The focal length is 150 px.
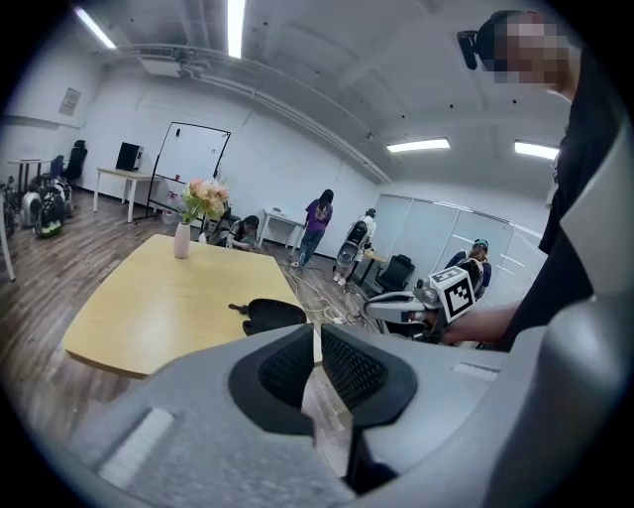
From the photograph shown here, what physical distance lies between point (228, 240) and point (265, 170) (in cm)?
200.8

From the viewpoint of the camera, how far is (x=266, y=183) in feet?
9.902

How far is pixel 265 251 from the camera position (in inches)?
116.62

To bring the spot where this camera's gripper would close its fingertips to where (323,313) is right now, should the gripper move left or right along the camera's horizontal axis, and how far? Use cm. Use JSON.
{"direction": "right", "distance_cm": 8.7}

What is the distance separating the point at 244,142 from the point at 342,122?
2.271 meters

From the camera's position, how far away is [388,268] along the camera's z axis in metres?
2.954

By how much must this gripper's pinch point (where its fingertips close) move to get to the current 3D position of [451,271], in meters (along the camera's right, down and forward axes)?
(0.255, -0.017, 0.121)

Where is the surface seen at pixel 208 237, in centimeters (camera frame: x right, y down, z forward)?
(-193.4, -27.0, 234.9)

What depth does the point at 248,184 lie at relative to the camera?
2.865m

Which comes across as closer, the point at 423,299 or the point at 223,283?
the point at 423,299

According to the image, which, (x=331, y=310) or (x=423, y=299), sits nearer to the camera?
(x=423, y=299)

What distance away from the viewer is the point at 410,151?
2.991 metres

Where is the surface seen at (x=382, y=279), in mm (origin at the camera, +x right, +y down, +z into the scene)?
(1372, 549, 2886)

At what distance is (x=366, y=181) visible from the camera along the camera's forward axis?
3.993 metres

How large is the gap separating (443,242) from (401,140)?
257.0 cm

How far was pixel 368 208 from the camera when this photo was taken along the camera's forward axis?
4.319 metres

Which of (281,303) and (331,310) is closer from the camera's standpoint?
(281,303)

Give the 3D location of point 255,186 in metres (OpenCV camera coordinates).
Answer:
(-1.313, -1.438, 2.940)

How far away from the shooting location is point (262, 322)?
349mm

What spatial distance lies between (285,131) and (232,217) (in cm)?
224.4

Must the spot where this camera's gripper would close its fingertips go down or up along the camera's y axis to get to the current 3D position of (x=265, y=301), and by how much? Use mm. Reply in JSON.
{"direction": "down", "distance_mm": 87}

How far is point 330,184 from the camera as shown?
3.621m

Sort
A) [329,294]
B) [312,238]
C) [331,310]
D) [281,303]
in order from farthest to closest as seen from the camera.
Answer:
[312,238] > [329,294] > [331,310] > [281,303]

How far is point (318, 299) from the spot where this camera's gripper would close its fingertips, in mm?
2066

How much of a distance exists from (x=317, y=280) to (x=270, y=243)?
5.309 ft

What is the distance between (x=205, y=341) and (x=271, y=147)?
11.866 feet

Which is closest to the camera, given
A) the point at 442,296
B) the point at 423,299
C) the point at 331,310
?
the point at 442,296
